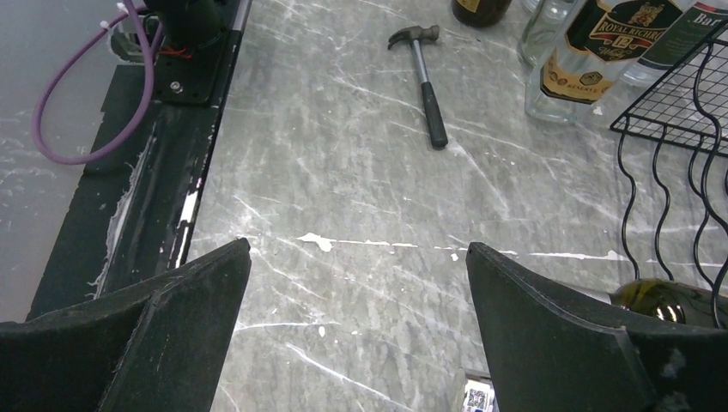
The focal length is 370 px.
- If the black tool handle stays put, which way does the wine bottle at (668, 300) go to reach it, right or left?
- Left
- The wine bottle stays where it is. Does the black tool handle need to move up or down in the image to get there?
- Down
- Hey, if I nudge the gripper 10 cm forward, are the fingertips going to end up short of the wine bottle?
- No
